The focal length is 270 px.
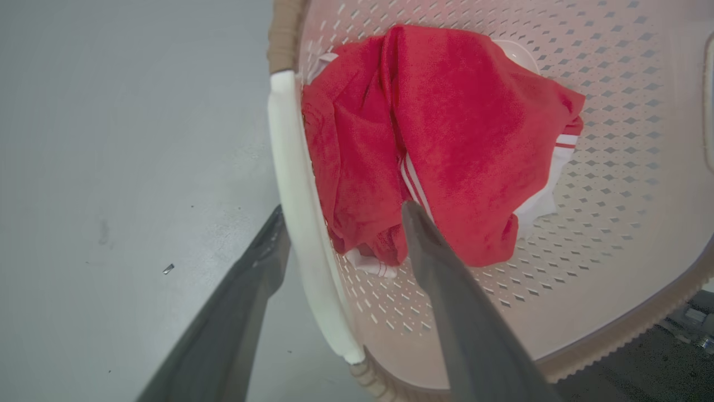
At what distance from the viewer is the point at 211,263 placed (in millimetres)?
241

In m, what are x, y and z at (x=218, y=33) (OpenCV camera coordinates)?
(-0.116, -0.136, 0.228)

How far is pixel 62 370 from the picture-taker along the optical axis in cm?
23.6

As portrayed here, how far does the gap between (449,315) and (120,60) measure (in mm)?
302

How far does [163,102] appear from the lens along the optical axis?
22.8 cm

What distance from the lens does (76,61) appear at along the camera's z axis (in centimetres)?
21.4

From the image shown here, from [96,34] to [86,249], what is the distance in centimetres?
18.1

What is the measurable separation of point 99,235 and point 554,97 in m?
0.395

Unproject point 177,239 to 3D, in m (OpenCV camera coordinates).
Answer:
(-0.156, 0.041, 0.237)

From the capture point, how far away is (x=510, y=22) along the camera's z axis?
0.221 meters

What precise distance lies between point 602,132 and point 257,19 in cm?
30.7

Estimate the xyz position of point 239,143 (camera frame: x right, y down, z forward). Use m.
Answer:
(-0.102, -0.044, 0.240)

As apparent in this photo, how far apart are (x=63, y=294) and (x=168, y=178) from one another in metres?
0.143

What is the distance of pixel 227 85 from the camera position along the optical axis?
0.234m

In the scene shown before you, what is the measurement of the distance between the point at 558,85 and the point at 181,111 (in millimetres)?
318

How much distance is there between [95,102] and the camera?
220 millimetres

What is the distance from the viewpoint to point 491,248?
0.220 m

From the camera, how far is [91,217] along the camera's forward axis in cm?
22.2
